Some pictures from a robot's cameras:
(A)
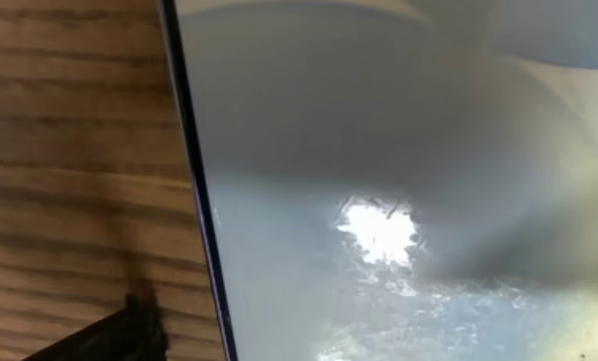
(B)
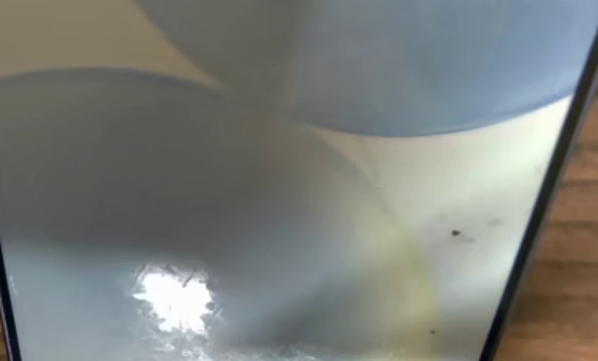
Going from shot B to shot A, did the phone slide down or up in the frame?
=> up
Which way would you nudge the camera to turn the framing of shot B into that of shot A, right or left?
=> left
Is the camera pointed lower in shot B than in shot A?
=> no
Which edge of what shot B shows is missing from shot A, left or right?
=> right
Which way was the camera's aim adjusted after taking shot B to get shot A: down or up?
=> down
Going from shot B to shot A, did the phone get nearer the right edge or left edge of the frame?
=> right edge
